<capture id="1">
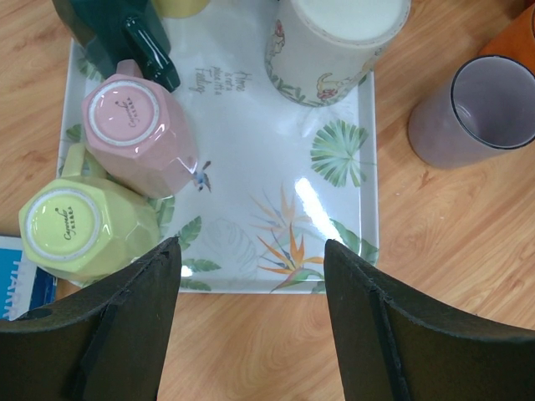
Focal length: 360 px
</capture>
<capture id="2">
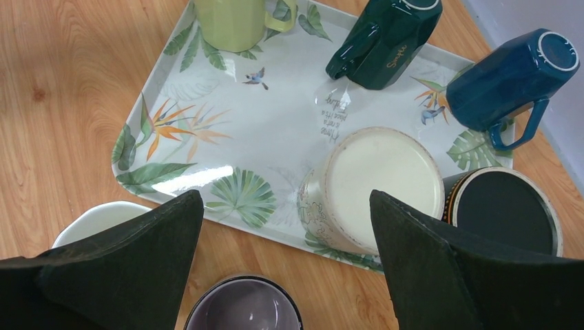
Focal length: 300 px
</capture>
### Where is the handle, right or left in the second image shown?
Right

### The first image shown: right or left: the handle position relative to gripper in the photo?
Left

